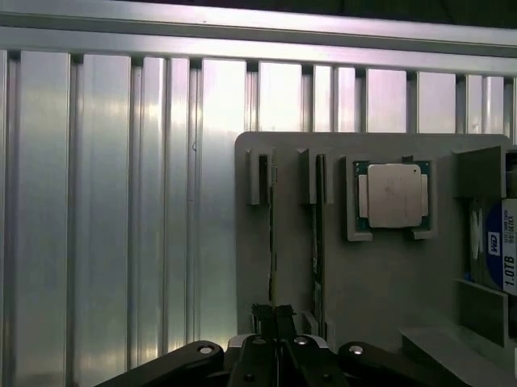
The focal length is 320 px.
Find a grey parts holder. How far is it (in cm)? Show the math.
Position in the image: (388, 282)
Edge pixels: (237, 239), (468, 243)
Size in the image = √((468 - 237)² + (243 - 239)²) = 231 px
Physical size ≈ 16.9 cm
Depth = focal length · physical size / size in the image = 320 · 16.9 / 231 = 23.4 cm
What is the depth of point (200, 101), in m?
0.223
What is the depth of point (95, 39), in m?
0.215
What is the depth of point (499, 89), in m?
0.244
